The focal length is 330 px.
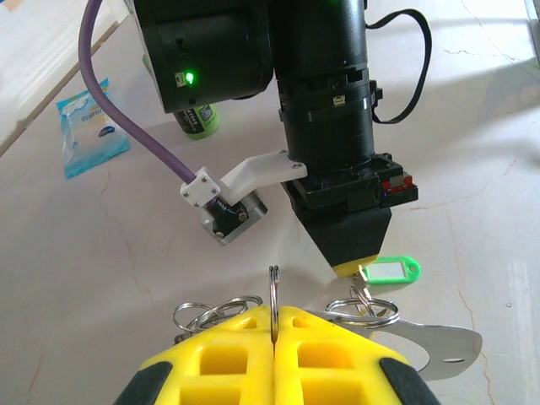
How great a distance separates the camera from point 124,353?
0.281 m

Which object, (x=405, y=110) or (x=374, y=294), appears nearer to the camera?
(x=374, y=294)

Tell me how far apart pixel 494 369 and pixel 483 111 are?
9.90 inches

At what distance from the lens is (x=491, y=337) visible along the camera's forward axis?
22.8 cm

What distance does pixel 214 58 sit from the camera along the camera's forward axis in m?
0.160

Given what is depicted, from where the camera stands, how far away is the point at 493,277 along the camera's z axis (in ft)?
0.822

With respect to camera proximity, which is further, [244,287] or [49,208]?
[49,208]

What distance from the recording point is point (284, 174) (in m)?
0.203

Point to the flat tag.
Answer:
[447, 342]

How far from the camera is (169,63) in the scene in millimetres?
155

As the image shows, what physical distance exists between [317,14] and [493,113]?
0.883ft

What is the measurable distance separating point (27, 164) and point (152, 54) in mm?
439

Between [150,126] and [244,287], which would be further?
[150,126]

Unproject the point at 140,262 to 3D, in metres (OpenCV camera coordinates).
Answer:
(-0.130, 0.061, 0.331)

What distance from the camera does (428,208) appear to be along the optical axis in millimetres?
295

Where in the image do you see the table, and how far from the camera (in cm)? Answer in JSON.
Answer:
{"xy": [102, 252], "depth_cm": 34.9}

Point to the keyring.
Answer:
(272, 287)

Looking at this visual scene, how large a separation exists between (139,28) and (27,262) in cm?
33.4

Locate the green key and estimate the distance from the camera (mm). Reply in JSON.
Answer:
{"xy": [390, 270], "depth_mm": 268}

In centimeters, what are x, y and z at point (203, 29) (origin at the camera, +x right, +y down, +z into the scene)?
(-3.1, -8.1, 15.4)

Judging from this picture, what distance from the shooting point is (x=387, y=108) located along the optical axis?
377 millimetres
